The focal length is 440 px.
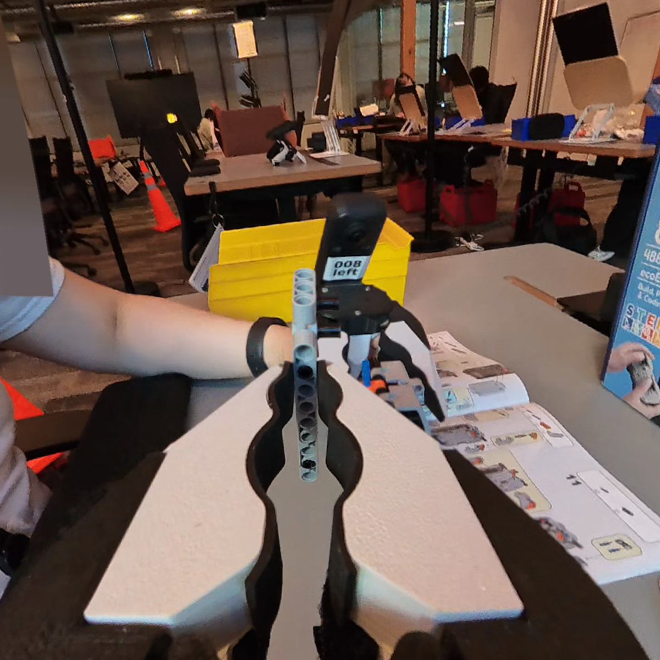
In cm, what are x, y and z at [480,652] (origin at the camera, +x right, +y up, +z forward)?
(2.0, -4.3, 5.4)

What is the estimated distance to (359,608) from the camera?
0.07 m

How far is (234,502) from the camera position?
0.08 m

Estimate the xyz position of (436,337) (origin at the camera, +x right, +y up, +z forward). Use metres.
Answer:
(0.136, -0.013, 0.581)

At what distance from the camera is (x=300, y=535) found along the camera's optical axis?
30.1cm

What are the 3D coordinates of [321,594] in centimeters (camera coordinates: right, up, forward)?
(-0.5, -16.7, 25.6)

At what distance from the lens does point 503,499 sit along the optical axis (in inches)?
3.18

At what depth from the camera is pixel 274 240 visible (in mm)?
812

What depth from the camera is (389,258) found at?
64.4 cm

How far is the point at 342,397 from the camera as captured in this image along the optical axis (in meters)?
0.11

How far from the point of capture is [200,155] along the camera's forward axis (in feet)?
11.64

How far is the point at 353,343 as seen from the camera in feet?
1.29
